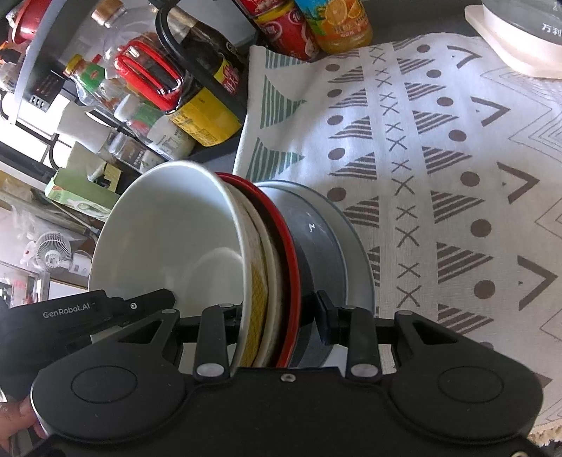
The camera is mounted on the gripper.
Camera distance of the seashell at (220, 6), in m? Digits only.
not found

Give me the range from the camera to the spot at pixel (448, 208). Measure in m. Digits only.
0.185

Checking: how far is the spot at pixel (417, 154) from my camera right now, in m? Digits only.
0.211

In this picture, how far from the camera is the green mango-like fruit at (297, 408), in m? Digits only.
not in view

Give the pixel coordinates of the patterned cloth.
(439, 148)

